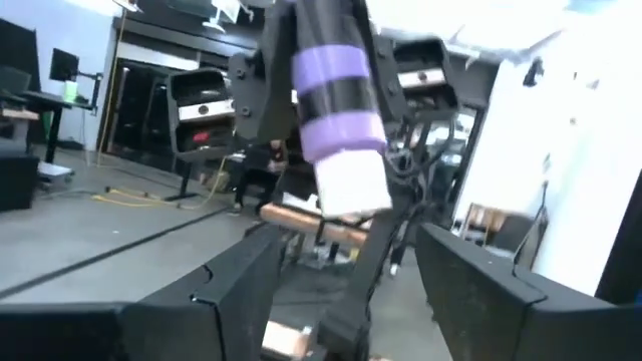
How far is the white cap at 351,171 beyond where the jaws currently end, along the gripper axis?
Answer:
Approximately 0.7 inches.
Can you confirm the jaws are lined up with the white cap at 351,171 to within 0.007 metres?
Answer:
no
